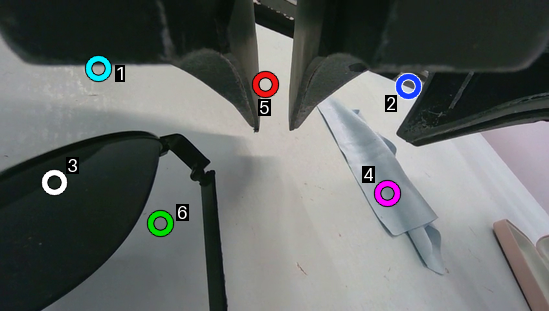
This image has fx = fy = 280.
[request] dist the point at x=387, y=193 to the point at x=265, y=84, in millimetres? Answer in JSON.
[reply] {"estimate_mm": 123}
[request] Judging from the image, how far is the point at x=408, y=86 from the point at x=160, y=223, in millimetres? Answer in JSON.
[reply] {"estimate_mm": 499}
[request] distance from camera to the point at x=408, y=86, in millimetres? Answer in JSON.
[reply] {"estimate_mm": 489}
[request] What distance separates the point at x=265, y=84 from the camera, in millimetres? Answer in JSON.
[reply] {"estimate_mm": 205}
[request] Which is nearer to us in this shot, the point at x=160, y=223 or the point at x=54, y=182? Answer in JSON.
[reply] {"estimate": "point at x=54, y=182"}
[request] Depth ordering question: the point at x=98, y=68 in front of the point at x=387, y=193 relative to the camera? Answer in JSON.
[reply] {"estimate": true}
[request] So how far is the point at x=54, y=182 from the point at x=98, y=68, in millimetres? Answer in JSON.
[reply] {"estimate_mm": 103}
